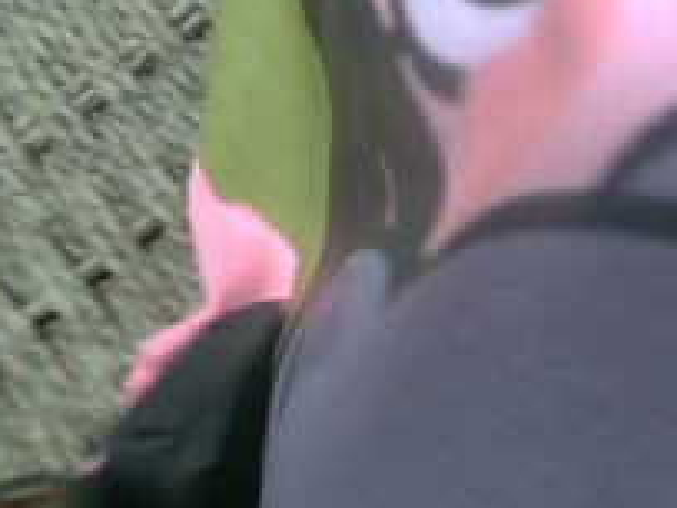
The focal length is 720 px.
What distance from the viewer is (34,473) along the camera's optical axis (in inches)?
4.38

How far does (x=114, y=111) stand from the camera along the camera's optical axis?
0.392 ft

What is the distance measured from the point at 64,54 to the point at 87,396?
0.174 ft

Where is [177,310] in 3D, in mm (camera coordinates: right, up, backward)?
(-24, -9, -113)

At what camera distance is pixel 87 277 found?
0.115 meters

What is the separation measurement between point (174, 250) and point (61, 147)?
0.024 m

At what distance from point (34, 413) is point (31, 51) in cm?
5.6

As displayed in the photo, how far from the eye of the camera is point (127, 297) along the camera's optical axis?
11.4cm

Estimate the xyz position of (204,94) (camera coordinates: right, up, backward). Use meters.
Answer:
(-0.020, 0.024, -0.118)

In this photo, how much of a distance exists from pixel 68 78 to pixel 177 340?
0.045 metres

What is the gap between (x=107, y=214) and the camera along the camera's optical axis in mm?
117

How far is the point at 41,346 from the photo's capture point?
4.50 inches

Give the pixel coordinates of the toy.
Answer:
(675, 453)

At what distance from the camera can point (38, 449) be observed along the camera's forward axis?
112 millimetres

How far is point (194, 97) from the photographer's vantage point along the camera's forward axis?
0.118m
